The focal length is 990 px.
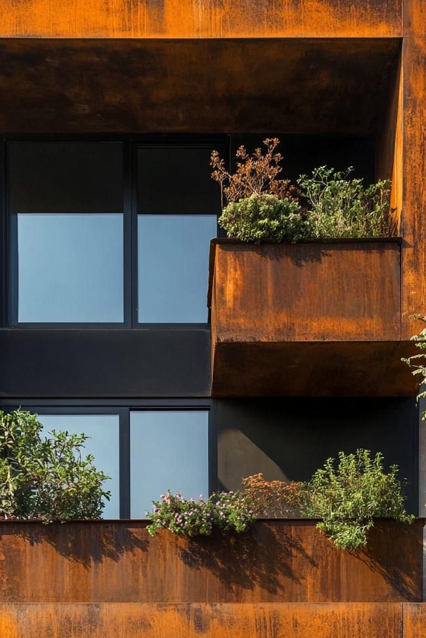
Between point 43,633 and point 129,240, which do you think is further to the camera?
point 129,240

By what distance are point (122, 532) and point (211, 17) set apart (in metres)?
4.59

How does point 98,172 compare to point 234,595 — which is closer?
point 234,595

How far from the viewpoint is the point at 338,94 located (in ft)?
32.0

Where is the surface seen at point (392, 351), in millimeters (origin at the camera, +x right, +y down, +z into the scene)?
(1601, 288, 8828)

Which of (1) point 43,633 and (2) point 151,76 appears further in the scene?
(2) point 151,76

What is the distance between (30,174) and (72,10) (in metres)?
2.02

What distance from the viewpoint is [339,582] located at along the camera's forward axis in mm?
8243

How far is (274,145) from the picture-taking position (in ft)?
29.3

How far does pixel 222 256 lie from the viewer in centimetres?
866

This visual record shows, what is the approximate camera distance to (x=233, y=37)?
8877 mm

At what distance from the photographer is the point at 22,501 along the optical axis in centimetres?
839

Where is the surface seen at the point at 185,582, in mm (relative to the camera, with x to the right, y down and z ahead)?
(-230, 2213, 8181)

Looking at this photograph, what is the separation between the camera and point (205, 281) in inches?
399

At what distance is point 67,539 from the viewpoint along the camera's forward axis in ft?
26.8

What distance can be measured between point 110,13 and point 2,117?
1800 mm

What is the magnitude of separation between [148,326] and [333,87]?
9.72 feet

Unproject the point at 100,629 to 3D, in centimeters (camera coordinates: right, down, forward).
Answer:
(-92, 255, 799)

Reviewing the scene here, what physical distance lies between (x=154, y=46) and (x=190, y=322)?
2.73 m

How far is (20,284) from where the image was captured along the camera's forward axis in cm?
1011

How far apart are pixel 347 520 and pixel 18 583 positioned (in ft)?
9.22
